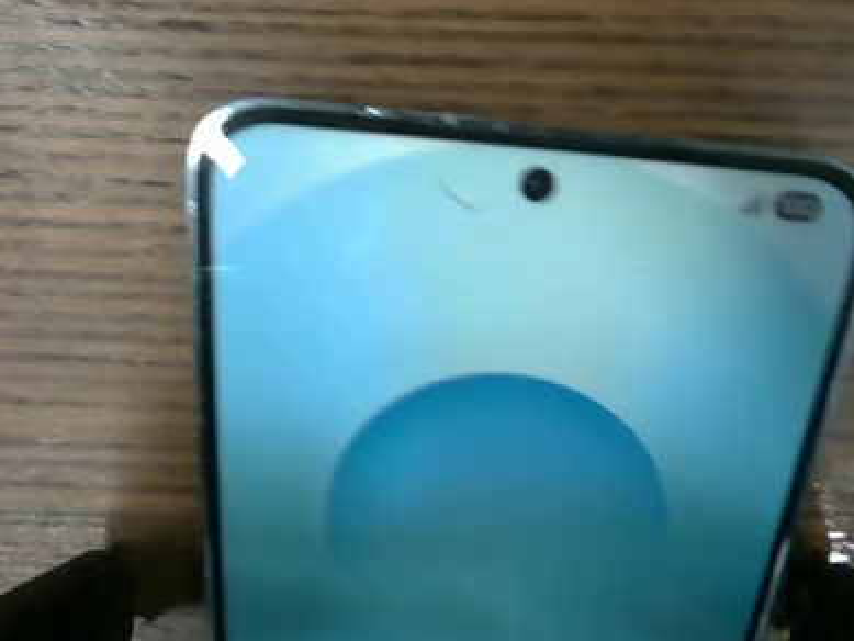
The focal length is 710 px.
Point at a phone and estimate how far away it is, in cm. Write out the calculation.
Position in the image: (530, 315)
Opposite edges: (203, 417), (824, 417)
Span in the image = 824 - 203 = 621 px
True span ~ 7.0 cm
Distance = focal length * true span / span in the image = 710 * 7.0 / 621 = 8.0 cm
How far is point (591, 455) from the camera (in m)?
0.081
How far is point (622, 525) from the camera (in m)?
0.084
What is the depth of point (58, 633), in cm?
7.9
